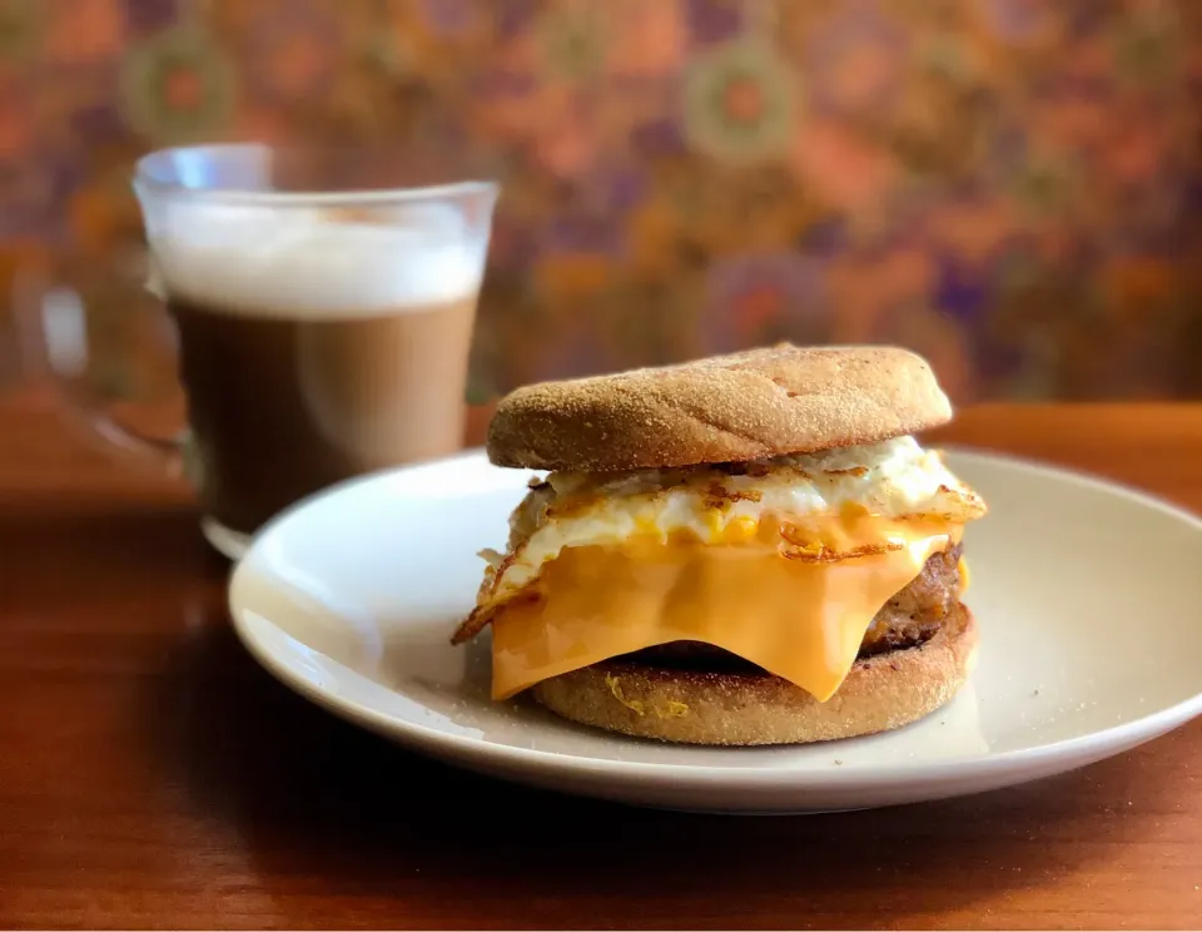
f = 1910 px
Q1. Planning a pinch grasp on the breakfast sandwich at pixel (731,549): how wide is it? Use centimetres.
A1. 9.1 centimetres

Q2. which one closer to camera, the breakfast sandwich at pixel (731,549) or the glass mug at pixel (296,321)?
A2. the breakfast sandwich

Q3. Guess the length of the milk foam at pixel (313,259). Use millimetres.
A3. 82 millimetres

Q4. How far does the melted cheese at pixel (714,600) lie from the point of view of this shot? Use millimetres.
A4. 364 millimetres

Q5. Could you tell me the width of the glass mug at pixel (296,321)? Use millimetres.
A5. 115 millimetres

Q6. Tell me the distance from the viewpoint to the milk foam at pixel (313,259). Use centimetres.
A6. 47.1 centimetres

